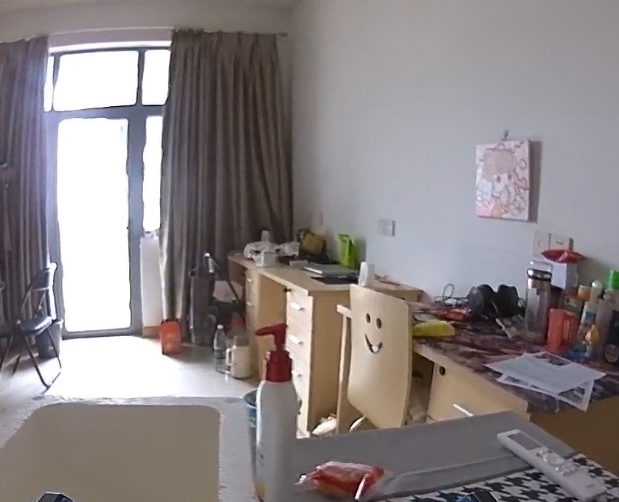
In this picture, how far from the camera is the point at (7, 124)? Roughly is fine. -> around 10 feet
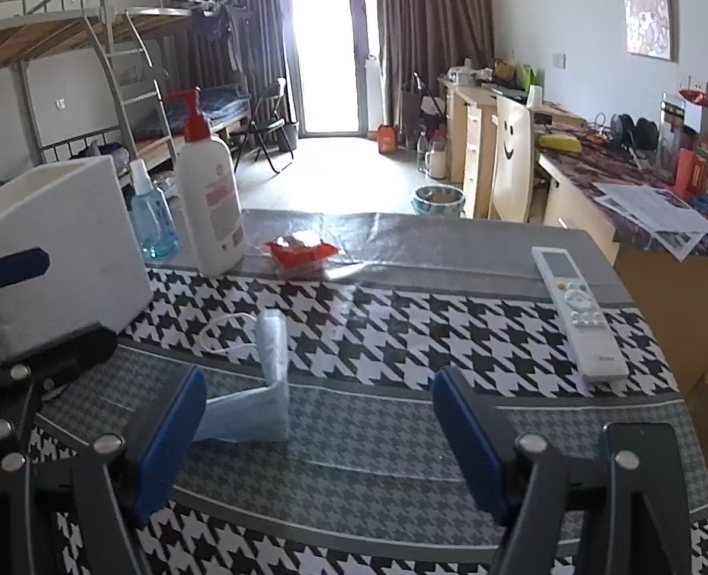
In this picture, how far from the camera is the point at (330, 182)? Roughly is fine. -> around 9 feet
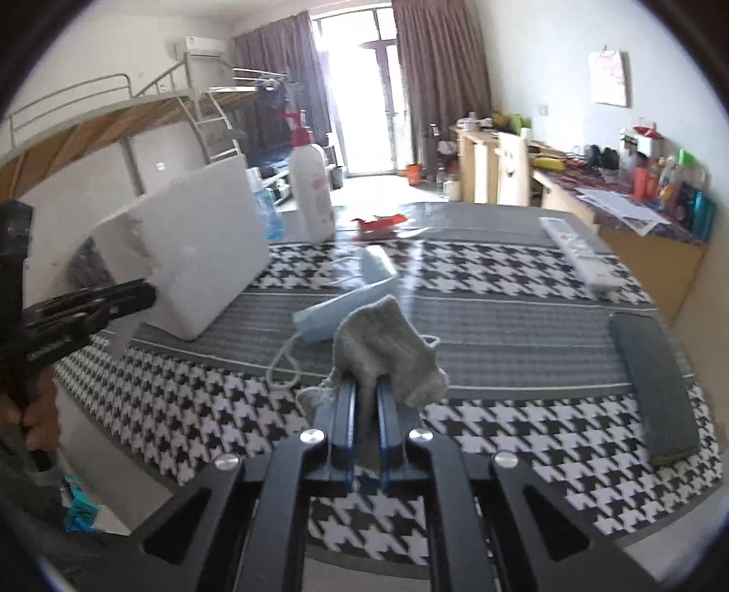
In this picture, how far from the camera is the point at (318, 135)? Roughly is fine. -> around 10 feet
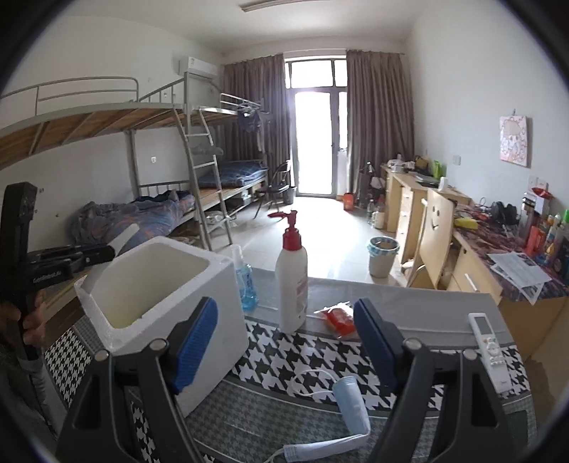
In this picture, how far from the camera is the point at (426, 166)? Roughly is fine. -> around 7 feet
